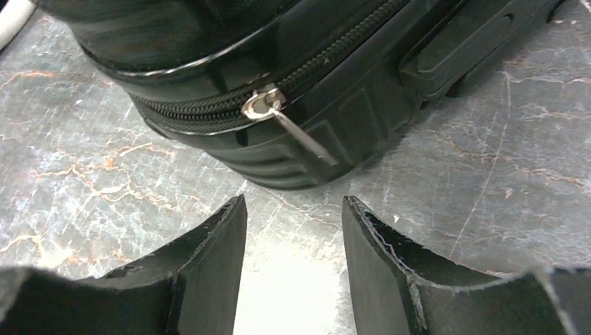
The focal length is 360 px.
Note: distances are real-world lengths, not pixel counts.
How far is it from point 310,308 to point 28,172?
0.318 m

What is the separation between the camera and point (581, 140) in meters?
0.181

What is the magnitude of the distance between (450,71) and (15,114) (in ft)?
1.520

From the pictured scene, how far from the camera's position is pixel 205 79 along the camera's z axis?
0.355 feet

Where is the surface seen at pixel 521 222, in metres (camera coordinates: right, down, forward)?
(0.111, 0.027, 0.176)

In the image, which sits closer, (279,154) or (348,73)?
(348,73)

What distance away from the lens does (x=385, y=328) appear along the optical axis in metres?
0.076

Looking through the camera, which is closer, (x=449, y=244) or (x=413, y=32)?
(x=413, y=32)

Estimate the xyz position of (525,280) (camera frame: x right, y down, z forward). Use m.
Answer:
(0.022, 0.011, 0.035)

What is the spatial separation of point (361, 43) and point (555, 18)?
0.169 meters

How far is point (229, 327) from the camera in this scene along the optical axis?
11.3cm

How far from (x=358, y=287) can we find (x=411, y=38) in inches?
3.61

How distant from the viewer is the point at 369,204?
209 millimetres

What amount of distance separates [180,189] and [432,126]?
18.0 centimetres

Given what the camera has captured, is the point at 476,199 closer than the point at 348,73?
No

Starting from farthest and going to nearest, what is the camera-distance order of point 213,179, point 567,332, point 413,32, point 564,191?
point 213,179 → point 564,191 → point 413,32 → point 567,332

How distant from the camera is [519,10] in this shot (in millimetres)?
144

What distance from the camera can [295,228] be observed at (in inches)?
8.65

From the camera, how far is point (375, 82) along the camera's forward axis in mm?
139

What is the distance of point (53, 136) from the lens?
1.182 ft

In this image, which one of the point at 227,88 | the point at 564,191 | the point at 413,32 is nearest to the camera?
the point at 227,88

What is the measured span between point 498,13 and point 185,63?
116mm

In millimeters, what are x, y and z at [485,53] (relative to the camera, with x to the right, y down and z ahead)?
(80, -48, 151)
